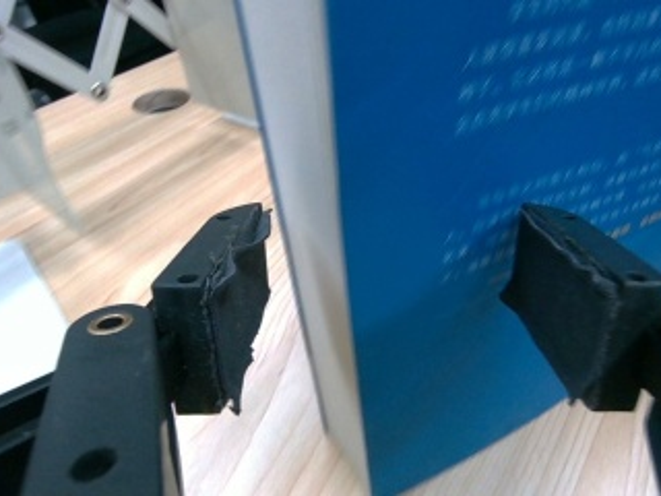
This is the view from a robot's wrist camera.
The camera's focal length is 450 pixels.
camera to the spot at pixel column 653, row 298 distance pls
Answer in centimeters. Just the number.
6.6
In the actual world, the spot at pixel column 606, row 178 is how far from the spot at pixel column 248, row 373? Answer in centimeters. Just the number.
15.5
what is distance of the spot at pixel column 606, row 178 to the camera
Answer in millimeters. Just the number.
108
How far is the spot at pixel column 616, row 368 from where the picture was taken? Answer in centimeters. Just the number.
7.2
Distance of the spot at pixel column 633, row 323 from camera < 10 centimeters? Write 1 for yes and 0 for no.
1
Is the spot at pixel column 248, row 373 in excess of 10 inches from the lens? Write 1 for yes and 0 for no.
0
